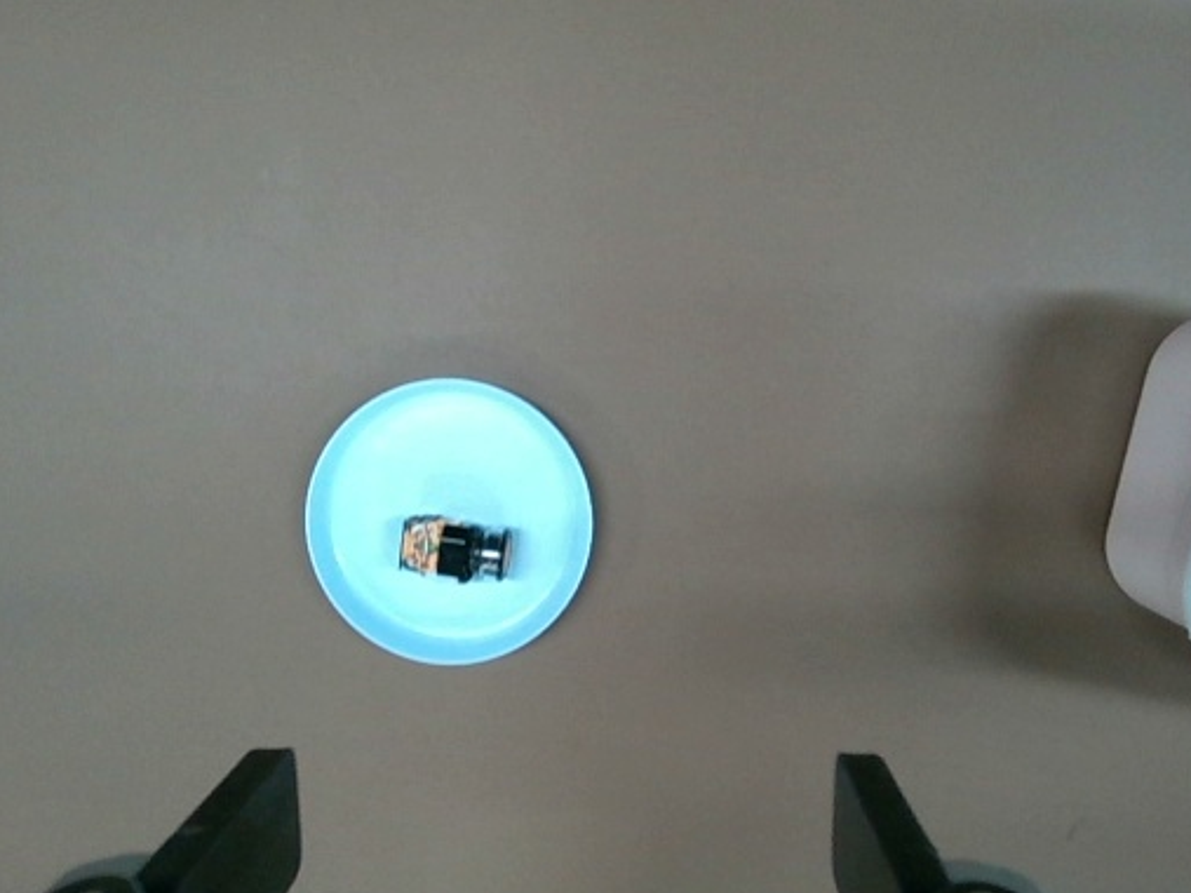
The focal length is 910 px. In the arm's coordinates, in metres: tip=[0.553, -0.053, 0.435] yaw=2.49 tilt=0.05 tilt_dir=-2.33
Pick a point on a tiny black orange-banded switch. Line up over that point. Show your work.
Tiny black orange-banded switch: pixel (440, 544)
Going straight down, the gripper lands at: (605, 530)
Gap right in the picture ≈ -0.104 m
Gap up in the picture ≈ -0.004 m
Picture right, in the arm's axes = (cos(yaw), sin(yaw)) = (cos(2.49), sin(2.49)) = (-0.795, 0.606)
Picture up, in the arm's axes = (-sin(yaw), cos(yaw)) = (-0.606, -0.795)
Move = gap right · picture right + gap up · picture up = -0.104 · (-0.795, 0.606) + (-0.004) · (-0.606, -0.795) = (0.085, -0.060) m
Target = tip + move = (0.553, -0.053) + (0.085, -0.060) = (0.638, -0.113) m
Distance to move = √(0.085² + (-0.060)²) = 0.104 m
Lined up already (within 0.02 m)? 0.104 ≥ 0.02, so no
